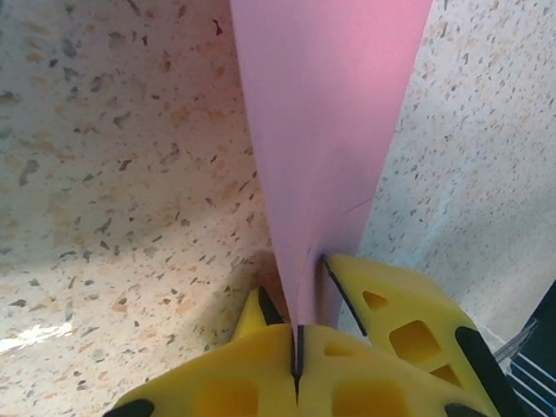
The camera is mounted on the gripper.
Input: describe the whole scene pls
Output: A close-up view shows a pink sheet with a crease running across a light speckled surface. Yellow gripper fingers with black edges reach in from the bottom, right at the sheet. Part of the surface is in shadow, and there's something dark with light stripes in the lower right corner.
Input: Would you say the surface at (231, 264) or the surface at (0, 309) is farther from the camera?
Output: The surface at (231, 264).
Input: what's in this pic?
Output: Yellow gripper fingers are at the edge of a pink sheet on a pale speckled surface.
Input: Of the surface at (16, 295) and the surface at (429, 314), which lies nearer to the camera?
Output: The surface at (16, 295).
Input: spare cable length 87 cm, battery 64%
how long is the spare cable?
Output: The spare cable is 87 cm long.
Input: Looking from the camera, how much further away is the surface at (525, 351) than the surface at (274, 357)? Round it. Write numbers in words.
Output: Sixty centimetres.
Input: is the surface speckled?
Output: Yes, it's pale with brown and grey specks.
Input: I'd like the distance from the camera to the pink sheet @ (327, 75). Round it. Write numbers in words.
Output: Eleven centimetres.
